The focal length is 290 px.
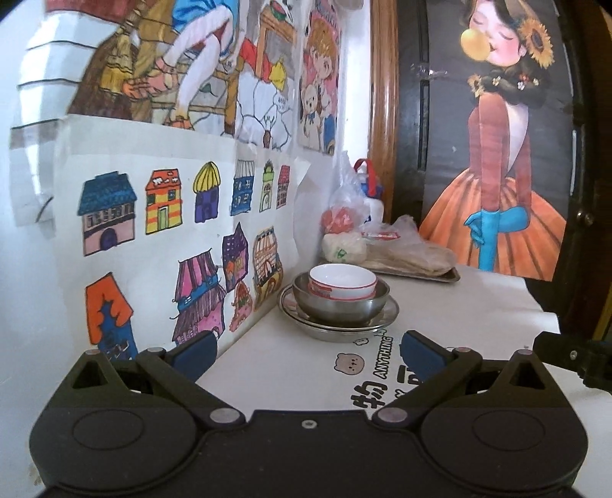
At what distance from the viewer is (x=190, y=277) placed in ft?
0.800

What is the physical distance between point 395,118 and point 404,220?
29.0 cm

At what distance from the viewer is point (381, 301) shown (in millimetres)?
351

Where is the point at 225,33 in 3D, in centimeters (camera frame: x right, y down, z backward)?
(-8.1, -22.5, -20.3)

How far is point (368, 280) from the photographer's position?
1.184 feet

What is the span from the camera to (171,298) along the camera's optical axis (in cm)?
22.4

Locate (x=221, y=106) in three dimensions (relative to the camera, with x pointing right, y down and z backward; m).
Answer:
(-0.085, -0.153, -0.238)

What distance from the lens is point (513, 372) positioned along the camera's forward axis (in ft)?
0.224

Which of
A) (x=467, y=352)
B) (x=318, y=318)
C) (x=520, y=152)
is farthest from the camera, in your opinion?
(x=520, y=152)

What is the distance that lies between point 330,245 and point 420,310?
23.1cm

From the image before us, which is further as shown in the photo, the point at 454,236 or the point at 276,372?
the point at 454,236

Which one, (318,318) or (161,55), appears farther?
(318,318)

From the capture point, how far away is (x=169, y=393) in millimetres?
65

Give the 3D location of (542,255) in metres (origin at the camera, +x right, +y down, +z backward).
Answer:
(0.888, -0.034, -0.818)

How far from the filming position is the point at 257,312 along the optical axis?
14.62 inches

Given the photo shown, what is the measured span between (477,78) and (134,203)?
107.7cm

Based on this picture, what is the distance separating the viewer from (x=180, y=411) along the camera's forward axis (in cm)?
5.6

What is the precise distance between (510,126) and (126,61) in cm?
107.9

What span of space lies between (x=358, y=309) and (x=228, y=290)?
152 mm

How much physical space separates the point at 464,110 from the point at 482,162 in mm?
190

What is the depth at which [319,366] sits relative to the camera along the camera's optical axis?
302 mm

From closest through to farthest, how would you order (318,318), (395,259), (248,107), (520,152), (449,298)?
(248,107) → (318,318) → (449,298) → (395,259) → (520,152)

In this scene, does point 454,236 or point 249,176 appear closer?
point 249,176
